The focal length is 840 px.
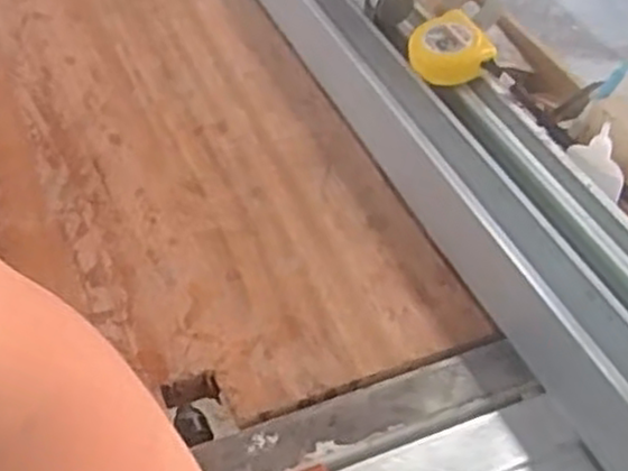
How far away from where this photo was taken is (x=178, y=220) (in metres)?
0.641

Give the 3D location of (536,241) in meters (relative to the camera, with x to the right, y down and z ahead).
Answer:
(0.144, 0.004, 0.535)

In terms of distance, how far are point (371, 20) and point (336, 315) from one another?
27.9 cm

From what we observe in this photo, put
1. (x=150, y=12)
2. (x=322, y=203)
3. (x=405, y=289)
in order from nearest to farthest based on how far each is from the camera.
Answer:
(x=405, y=289)
(x=322, y=203)
(x=150, y=12)

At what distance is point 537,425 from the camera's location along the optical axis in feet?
1.691

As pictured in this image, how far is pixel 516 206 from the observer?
565mm

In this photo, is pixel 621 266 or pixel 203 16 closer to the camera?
pixel 621 266

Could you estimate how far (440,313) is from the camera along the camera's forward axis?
0.577 m

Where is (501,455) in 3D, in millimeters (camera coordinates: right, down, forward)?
(113, 132, 499)

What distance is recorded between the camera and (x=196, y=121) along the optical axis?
728 millimetres

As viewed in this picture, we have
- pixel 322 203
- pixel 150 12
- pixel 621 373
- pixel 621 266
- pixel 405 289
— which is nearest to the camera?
pixel 621 373

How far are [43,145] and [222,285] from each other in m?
0.218

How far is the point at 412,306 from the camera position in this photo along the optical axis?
57.9cm

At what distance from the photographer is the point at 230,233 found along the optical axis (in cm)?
62.7

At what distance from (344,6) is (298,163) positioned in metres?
0.153

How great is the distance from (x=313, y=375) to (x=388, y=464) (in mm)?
77

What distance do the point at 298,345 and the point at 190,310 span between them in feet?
0.259

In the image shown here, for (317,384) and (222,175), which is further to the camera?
(222,175)

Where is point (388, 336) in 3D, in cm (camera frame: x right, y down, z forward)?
(5.1, 6.8, 56.2)

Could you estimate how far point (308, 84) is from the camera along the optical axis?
30.46 inches

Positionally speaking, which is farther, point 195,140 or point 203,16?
point 203,16

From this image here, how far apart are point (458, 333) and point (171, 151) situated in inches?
11.15

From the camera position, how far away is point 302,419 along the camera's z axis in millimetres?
512
